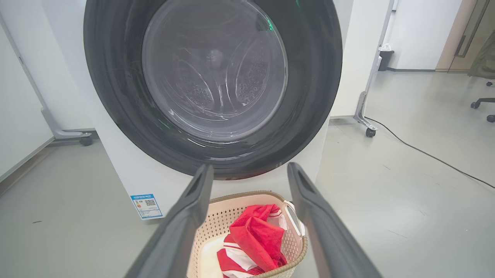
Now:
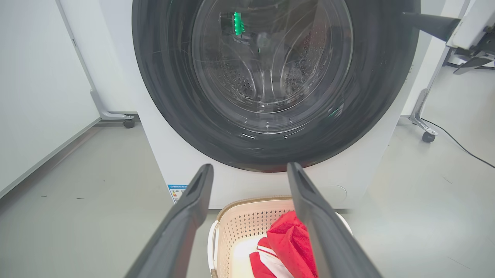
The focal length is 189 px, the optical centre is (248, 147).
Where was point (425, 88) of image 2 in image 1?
[364, 91]
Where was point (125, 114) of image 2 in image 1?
[81, 132]
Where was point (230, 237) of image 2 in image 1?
[198, 238]
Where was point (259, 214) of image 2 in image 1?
[223, 212]
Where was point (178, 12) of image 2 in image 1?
[129, 35]
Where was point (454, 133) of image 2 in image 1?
[392, 127]
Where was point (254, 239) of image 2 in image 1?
[220, 237]
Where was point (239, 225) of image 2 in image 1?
[206, 227]
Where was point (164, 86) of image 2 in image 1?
[121, 101]
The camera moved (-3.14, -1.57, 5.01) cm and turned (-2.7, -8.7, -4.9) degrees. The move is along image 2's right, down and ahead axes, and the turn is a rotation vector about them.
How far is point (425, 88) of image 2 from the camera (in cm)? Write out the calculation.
Same point in image 1: (364, 91)
Lens distortion: too large to triangulate
Depth by eye ≈ 95.8 cm
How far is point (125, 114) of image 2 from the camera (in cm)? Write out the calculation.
Same point in image 1: (81, 132)
Lens distortion: too large to triangulate
Depth by eye ≈ 106.9 cm
